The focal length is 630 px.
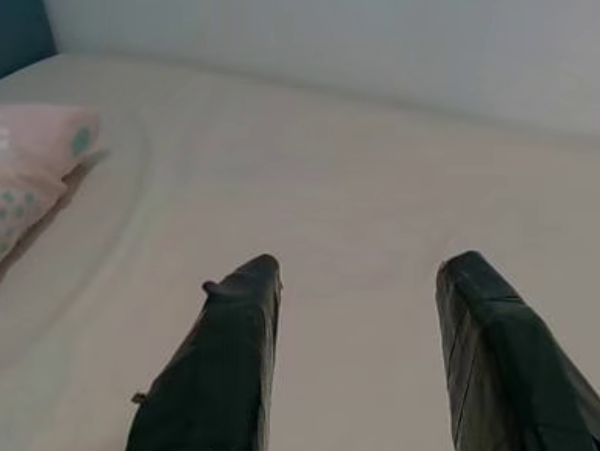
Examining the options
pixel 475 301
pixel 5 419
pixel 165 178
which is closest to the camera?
pixel 475 301

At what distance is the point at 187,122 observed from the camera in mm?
911

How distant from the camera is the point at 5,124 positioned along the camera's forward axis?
0.705 meters

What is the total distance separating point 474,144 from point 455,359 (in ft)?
2.564

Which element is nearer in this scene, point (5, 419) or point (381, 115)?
point (5, 419)

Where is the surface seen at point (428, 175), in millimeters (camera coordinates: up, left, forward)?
(63, -160, 787)

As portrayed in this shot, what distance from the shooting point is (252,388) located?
6.9cm

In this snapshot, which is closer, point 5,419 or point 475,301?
point 475,301

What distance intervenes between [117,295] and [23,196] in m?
0.159

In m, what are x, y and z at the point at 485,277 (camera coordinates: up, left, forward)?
(-0.007, -0.026, 0.091)

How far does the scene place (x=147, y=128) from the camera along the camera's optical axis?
2.969 ft

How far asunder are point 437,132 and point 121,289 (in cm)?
47.1

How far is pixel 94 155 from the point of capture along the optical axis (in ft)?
2.823

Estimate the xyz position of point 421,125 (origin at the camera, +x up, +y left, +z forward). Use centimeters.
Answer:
(13.9, -17.0, 87.5)

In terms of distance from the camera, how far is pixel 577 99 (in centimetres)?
81.6

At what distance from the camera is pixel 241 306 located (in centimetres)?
8.1

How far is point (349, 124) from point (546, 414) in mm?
836

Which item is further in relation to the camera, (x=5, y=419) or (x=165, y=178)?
(x=165, y=178)

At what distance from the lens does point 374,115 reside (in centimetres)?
90.4

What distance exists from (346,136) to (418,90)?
139 millimetres

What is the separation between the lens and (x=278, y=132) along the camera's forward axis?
0.878 m

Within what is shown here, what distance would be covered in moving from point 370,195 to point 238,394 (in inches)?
27.57

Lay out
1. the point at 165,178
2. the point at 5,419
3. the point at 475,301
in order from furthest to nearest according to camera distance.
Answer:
1. the point at 165,178
2. the point at 5,419
3. the point at 475,301
